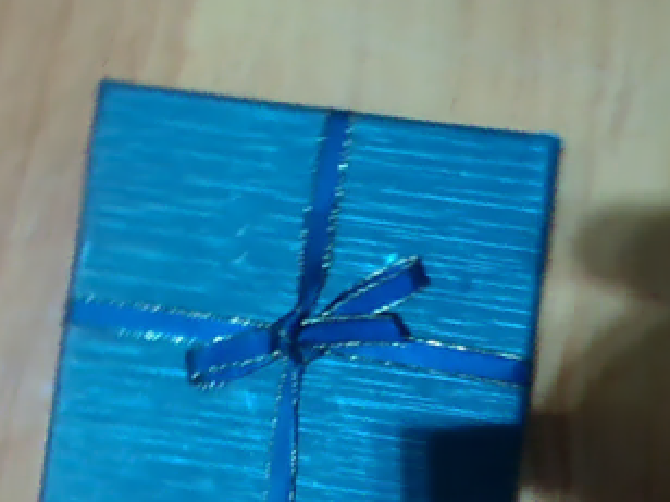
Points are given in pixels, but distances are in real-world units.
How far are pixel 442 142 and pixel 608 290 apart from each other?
0.08 meters

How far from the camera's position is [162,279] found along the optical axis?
1.040 ft

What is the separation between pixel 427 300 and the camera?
0.31m

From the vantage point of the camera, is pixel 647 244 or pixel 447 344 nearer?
pixel 447 344

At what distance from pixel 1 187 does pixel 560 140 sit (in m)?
0.20

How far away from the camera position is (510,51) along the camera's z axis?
34.9cm

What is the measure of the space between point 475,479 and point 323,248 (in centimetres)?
8.8

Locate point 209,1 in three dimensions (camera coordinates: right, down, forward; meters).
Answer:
(-0.044, -0.088, 0.356)

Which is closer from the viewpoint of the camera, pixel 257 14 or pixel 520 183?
pixel 520 183

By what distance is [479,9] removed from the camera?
351mm

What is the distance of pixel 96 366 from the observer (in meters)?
0.32

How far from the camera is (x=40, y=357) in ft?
1.15

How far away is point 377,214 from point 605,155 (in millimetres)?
89

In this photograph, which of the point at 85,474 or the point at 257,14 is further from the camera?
the point at 257,14

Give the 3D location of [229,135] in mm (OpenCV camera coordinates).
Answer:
(-34, -37, 318)

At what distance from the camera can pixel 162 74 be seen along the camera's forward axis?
13.96 inches

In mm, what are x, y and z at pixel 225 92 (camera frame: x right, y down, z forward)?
(-39, -56, 353)

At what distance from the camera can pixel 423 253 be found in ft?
1.03

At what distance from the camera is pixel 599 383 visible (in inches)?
13.33

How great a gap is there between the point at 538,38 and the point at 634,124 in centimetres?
4.5

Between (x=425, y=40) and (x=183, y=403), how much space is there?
0.497 ft
